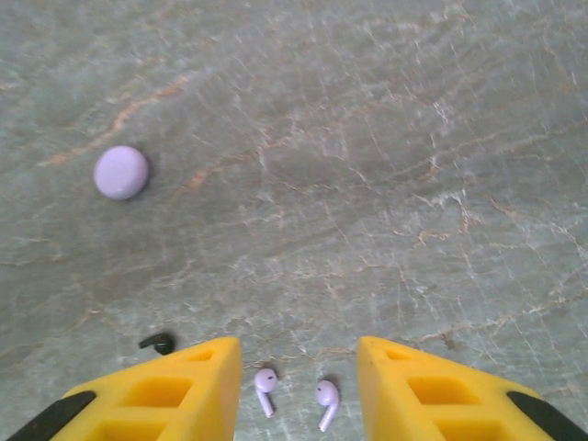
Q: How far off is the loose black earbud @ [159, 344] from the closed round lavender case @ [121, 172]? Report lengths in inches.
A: Approximately 5.9 in.
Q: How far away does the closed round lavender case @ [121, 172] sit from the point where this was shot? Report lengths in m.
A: Approximately 0.314 m.
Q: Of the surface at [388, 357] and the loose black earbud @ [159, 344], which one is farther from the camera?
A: The loose black earbud @ [159, 344].
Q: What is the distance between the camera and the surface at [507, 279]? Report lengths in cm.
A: Approximately 24.0 cm.
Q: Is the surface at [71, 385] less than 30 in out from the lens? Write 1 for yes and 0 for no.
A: 1
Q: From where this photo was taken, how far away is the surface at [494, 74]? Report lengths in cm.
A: Approximately 27.1 cm.
